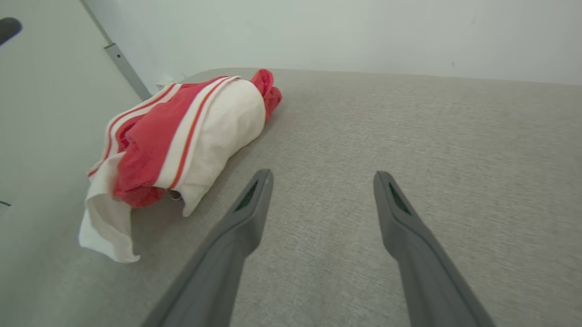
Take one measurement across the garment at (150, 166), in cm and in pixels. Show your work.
Actual size ≈ 18.9 cm
Opposite edges: (81, 246), (229, 76)
Size in the image = √((229 − 81)² + (246 − 76)²) = 225 px
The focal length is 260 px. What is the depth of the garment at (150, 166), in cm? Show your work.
Distance = focal length × actual size / size in the image = 260 × 18.9 / 225 = 21.8 cm
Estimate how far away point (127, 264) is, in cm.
21.4
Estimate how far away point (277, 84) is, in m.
0.403
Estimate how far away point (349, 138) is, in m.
0.262
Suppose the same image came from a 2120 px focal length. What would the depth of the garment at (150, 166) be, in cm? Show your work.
Distance = focal length × actual size / size in the image = 2120 × 18.9 / 225 = 178.1 cm
